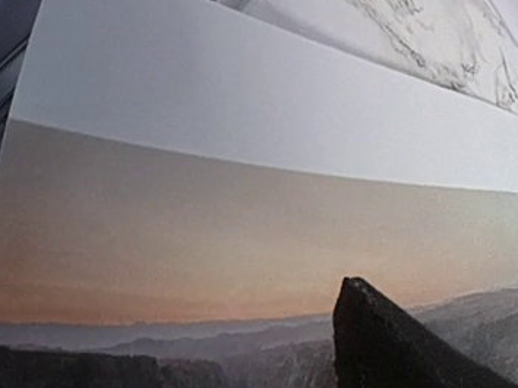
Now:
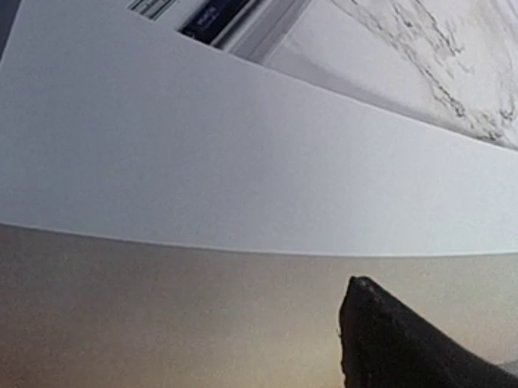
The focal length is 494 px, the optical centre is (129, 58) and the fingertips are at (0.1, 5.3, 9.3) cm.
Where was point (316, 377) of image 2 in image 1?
[301, 280]
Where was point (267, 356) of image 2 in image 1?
[258, 255]
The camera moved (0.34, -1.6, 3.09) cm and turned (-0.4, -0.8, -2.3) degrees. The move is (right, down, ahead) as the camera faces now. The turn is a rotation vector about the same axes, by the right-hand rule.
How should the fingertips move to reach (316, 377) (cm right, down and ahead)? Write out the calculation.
Same point in image 1: (301, 280)
Lens distortion: too large to triangulate
Estimated depth ≈ 11.4 cm
Right of the camera ≈ 5.4 cm
Down from the camera ≈ 9.1 cm
Offset = (right, down, depth) - fingertips = (5.4, 9.1, 11.4) - (0.1, 5.3, 9.3) = (5.3, 3.8, 2.1) cm
Would the fingertips close on that exact spot? no
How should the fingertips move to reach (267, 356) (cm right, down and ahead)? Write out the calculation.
Same point in image 1: (258, 255)
Lens distortion: too large to triangulate
Estimated depth ≈ 11.0 cm
Right of the camera ≈ 3.6 cm
Down from the camera ≈ 7.8 cm
Offset = (right, down, depth) - fingertips = (3.6, 7.8, 11.0) - (0.1, 5.3, 9.3) = (3.5, 2.5, 1.7) cm
Would the fingertips close on that exact spot? no
